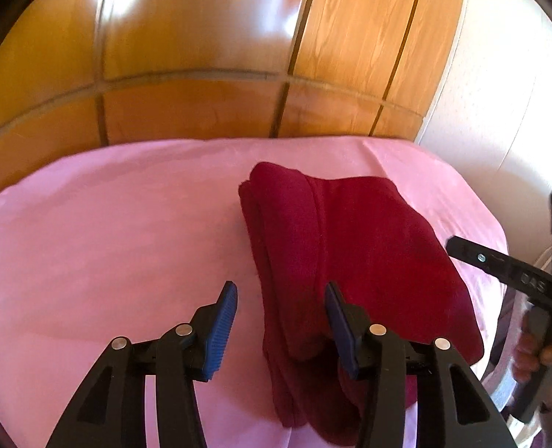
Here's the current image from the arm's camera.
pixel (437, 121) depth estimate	77.9 cm
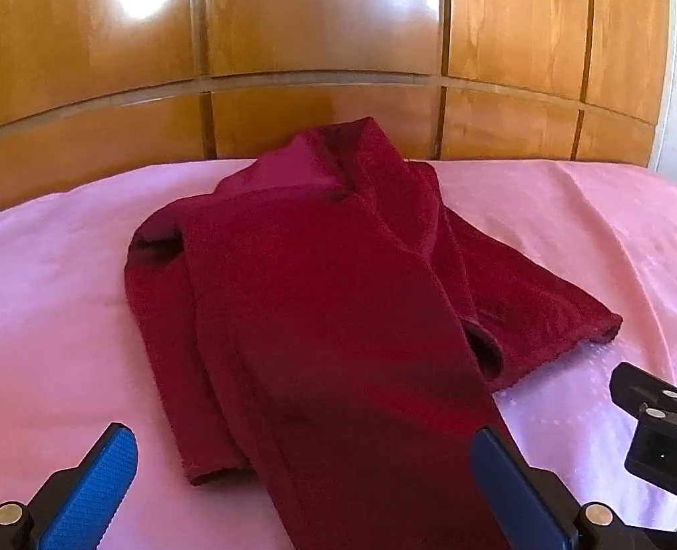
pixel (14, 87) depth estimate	40.3 cm
